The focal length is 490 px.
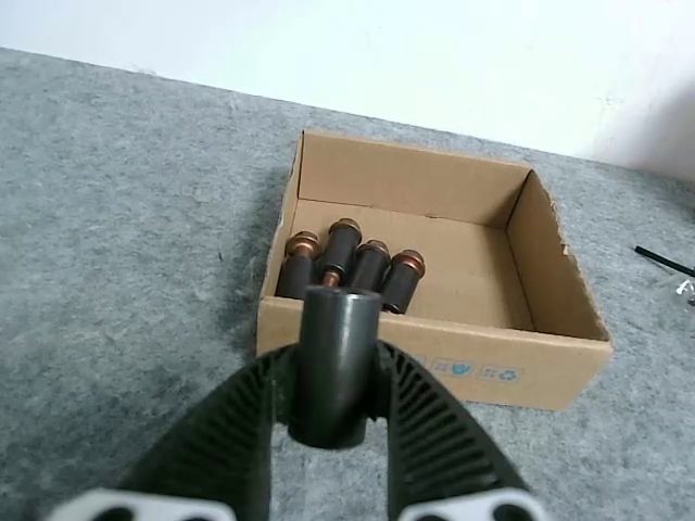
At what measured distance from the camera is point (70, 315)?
233 mm

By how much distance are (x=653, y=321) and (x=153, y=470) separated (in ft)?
1.015

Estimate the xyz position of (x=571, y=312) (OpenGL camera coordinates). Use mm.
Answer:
(106, -26, -246)

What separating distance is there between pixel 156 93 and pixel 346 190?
0.669 ft

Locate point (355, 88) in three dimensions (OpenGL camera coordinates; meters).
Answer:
(-0.004, 0.151, -0.429)

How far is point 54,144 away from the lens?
0.331 meters

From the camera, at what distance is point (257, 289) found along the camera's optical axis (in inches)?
10.47

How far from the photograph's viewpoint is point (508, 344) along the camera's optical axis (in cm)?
20.4

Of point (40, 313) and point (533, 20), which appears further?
point (533, 20)

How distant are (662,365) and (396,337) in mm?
176

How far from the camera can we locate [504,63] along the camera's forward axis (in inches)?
16.10

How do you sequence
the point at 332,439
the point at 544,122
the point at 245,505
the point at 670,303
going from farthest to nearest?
1. the point at 544,122
2. the point at 670,303
3. the point at 332,439
4. the point at 245,505

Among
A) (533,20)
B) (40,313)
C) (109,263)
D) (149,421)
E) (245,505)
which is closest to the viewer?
(245,505)

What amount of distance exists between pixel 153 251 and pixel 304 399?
0.627 ft

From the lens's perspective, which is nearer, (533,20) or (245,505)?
(245,505)

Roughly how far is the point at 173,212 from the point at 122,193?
0.116ft

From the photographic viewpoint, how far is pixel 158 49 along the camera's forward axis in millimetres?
417

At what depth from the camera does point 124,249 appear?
10.69 inches

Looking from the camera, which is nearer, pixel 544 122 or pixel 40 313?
pixel 40 313

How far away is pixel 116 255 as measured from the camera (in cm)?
26.7

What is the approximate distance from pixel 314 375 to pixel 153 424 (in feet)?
0.392

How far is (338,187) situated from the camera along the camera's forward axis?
31.9 cm

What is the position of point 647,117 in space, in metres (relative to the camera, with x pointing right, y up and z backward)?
(0.253, 0.126, -0.432)
